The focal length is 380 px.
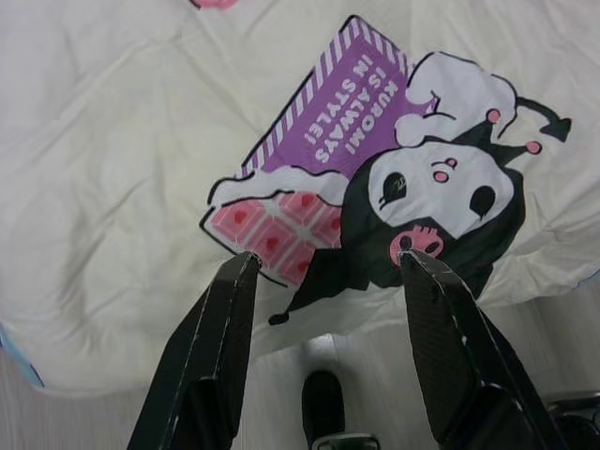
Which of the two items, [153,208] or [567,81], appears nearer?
[153,208]

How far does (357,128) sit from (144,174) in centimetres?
14.1

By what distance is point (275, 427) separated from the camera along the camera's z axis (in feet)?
2.210

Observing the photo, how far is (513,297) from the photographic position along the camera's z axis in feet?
1.205

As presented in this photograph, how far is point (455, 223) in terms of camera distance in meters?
0.270

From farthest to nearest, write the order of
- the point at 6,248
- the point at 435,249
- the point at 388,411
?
the point at 388,411, the point at 435,249, the point at 6,248

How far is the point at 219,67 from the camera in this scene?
25.6cm

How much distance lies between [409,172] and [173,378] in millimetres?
223

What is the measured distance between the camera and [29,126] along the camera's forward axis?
24.0 centimetres

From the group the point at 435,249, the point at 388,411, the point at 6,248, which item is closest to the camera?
the point at 6,248

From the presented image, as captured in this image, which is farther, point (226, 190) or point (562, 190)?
point (562, 190)

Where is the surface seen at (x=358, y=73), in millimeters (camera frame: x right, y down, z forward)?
(36, -103, 258)

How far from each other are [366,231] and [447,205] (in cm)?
6.1

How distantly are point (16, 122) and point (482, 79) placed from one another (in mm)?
315

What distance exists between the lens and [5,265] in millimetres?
228

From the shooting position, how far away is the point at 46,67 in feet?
0.813

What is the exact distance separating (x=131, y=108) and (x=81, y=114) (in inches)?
1.28

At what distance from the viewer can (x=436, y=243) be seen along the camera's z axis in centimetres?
27.3

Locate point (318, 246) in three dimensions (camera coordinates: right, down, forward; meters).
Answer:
(0.008, 0.014, 0.259)

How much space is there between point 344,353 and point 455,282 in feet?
2.086

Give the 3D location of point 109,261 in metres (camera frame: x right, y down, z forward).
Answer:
(-0.123, 0.022, 0.237)

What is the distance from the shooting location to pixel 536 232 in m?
0.291

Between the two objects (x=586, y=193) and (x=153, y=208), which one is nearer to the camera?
(x=153, y=208)
